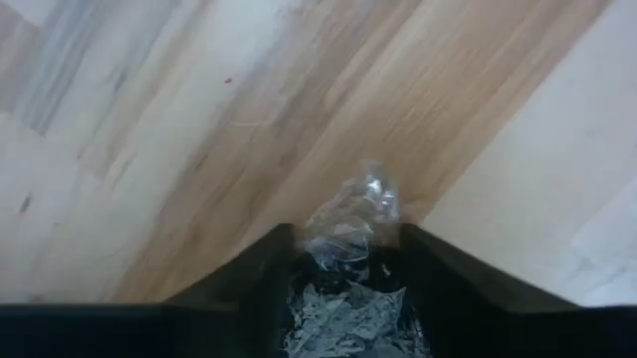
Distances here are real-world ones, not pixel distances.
how far away is point (x=399, y=29) from point (x=354, y=143) Estimated: 3.3 cm.
Less than 4.1 cm between the lens and point (x=344, y=181)? Write 1 for yes and 0 for no. 0
What distance is point (x=228, y=195) from the camera at? Depth: 10.0 cm.
Could you work out the distance between point (x=60, y=264) and point (x=344, y=181)? I get 9.9 cm.
